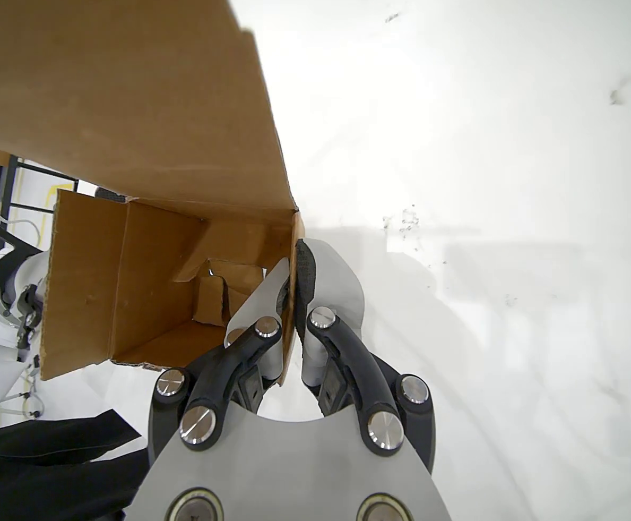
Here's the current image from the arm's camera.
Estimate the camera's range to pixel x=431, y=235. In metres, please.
0.175 m

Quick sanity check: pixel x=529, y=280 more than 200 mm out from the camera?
no

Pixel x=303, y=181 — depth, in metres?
0.221 m

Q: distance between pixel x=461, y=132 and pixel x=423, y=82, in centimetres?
5.0 cm

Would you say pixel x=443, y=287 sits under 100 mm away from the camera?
no

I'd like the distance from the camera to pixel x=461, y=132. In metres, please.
0.171 m

